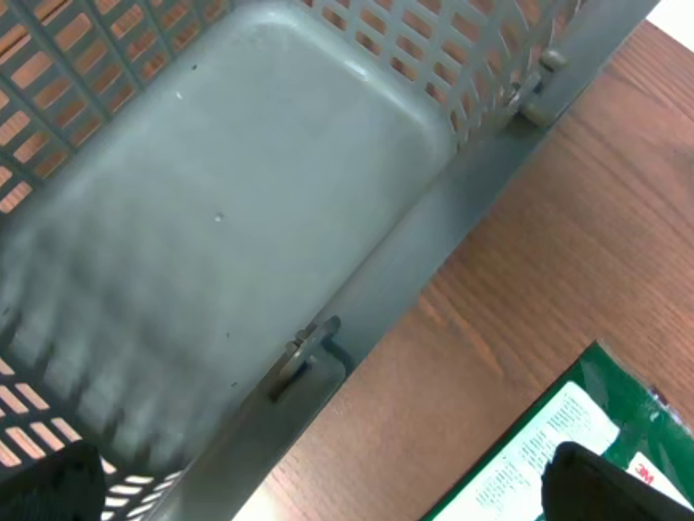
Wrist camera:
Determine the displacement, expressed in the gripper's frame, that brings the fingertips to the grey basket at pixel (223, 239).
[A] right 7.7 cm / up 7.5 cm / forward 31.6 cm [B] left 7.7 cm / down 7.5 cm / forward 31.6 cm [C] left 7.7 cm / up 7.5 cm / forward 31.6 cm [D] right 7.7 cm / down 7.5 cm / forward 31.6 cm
B

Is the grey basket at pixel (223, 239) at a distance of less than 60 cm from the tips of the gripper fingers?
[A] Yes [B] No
A

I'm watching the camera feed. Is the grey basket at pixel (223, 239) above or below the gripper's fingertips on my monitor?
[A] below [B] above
B

